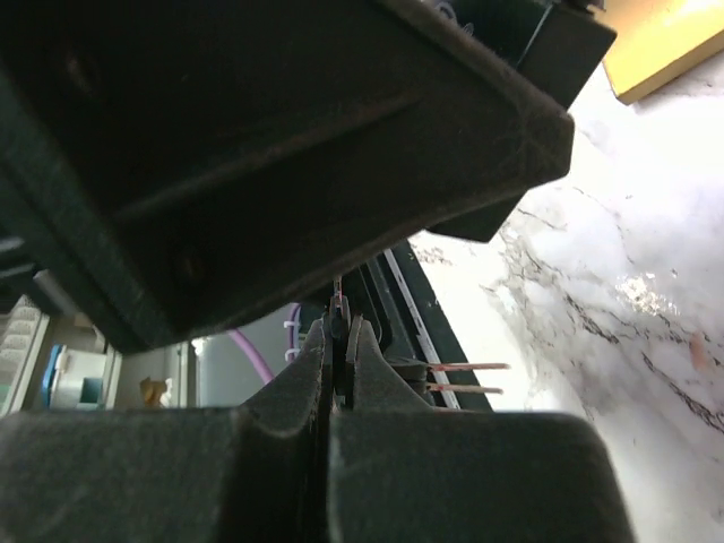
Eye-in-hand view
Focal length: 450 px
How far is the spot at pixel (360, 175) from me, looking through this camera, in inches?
Maybe 2.9 inches.

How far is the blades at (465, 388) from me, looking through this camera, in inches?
Maybe 9.2 inches.

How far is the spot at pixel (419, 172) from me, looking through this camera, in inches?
Maybe 3.0 inches.

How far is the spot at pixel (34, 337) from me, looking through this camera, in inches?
Maybe 78.6 inches.

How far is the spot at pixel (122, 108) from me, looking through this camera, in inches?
Maybe 2.3 inches.

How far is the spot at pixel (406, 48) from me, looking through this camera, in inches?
Maybe 2.5 inches.

